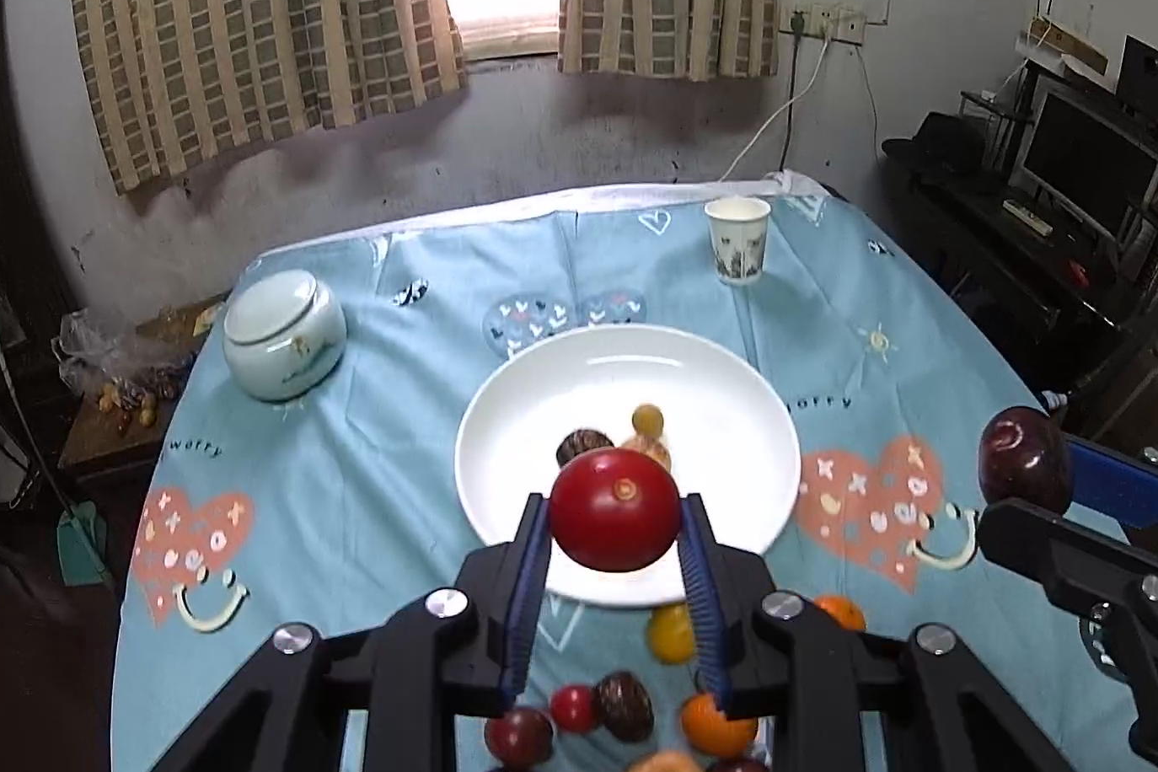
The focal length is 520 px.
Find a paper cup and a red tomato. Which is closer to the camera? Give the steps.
Paper cup: pixel (740, 222), depth ≈ 50.8 cm
Red tomato: pixel (613, 503), depth ≈ 10.8 cm
Depths: 10.8 < 50.8
Closer to the camera: red tomato
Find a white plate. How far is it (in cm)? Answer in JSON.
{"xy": [731, 438], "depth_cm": 40.8}
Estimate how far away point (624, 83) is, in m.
1.01
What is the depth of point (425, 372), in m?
0.47
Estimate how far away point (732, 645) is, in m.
0.07
